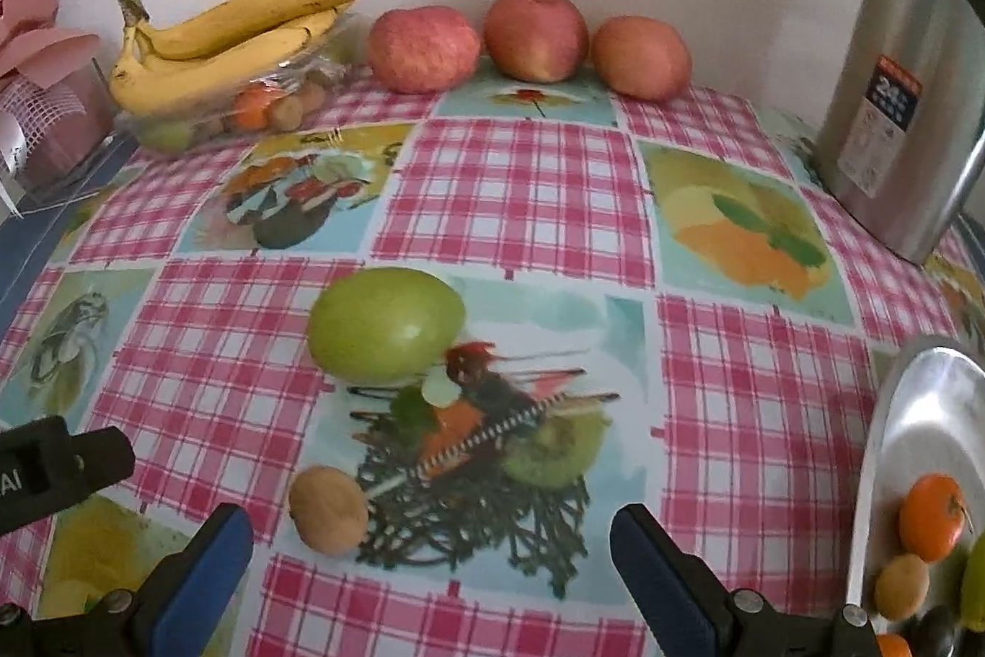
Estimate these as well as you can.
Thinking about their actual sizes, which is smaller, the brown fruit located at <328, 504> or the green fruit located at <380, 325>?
the brown fruit
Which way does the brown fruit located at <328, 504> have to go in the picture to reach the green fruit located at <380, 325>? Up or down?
up
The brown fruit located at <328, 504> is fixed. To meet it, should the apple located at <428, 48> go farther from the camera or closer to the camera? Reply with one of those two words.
closer
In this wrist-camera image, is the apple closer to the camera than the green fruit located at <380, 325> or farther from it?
farther
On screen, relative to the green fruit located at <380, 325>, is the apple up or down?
up
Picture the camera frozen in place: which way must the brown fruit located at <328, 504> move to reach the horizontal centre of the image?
right
